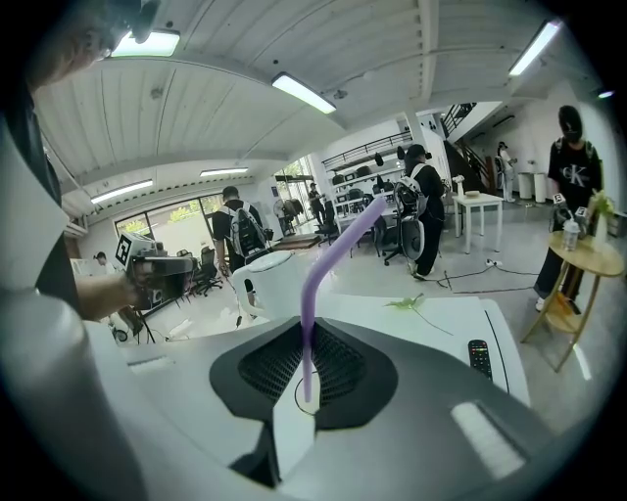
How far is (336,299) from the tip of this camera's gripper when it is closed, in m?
0.459

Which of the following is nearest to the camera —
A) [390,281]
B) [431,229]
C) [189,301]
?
[431,229]

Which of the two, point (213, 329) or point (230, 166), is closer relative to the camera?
point (213, 329)

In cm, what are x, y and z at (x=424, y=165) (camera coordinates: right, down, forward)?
(109.4, -79.0, 112.6)

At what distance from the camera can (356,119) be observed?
2672mm

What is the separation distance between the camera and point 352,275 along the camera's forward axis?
2149 mm

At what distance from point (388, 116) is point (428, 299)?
378.4 cm

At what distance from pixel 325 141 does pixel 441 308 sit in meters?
4.135

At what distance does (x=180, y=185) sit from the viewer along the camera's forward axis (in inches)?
127.78

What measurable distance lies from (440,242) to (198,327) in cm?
440.8

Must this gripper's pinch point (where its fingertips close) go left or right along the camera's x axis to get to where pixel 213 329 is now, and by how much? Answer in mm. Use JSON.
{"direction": "left", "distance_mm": 1510}

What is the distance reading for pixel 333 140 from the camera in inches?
126.46

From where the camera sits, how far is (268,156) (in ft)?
11.549

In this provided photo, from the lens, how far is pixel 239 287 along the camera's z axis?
39.9 centimetres

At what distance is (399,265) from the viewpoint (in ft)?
6.421

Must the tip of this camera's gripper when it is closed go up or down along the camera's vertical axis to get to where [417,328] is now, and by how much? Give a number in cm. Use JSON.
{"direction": "down", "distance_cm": 15.6}

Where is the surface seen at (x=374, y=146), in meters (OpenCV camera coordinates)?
(3.256, -5.234, 6.478)

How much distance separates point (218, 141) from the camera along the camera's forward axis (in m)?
2.162

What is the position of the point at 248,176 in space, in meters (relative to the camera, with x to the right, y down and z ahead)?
(-2.335, -2.599, 4.917)

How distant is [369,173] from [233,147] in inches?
115.72

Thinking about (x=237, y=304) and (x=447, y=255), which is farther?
(x=237, y=304)

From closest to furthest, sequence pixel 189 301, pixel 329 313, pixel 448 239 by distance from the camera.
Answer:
pixel 329 313 → pixel 448 239 → pixel 189 301

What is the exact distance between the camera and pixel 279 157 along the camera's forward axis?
3.790 meters

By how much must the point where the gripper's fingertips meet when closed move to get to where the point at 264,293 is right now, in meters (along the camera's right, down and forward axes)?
(-0.126, 0.075, 0.285)

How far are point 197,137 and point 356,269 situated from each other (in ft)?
11.280

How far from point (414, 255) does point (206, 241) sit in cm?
534.9

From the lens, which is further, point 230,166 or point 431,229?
point 230,166
